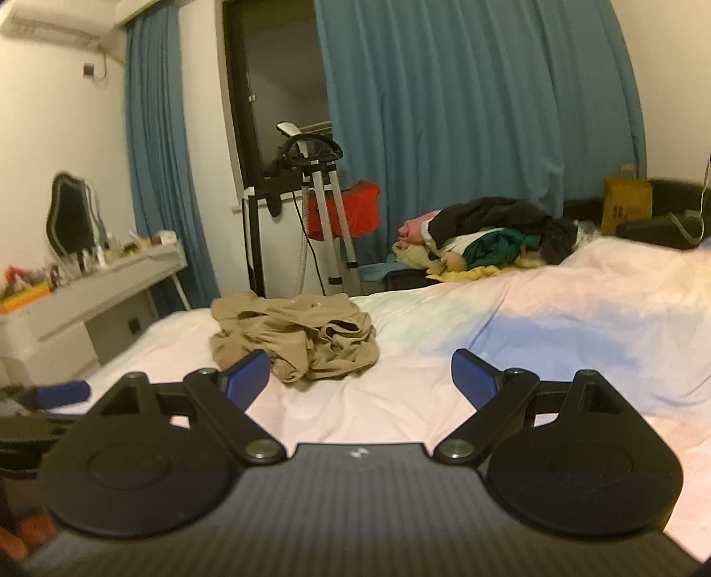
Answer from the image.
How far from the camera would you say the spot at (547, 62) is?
About 1.24 m from the camera.

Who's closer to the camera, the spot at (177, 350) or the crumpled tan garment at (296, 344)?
The crumpled tan garment at (296, 344).

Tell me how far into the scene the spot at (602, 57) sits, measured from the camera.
Roughly 1.13 m.

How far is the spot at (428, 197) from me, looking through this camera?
Close to 1.60 m.

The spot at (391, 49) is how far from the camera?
Roughly 1.36 m from the viewpoint.

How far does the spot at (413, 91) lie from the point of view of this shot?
That's 1.43 m.

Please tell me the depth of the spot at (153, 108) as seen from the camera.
The spot at (153, 108) sits about 1.56 m away.

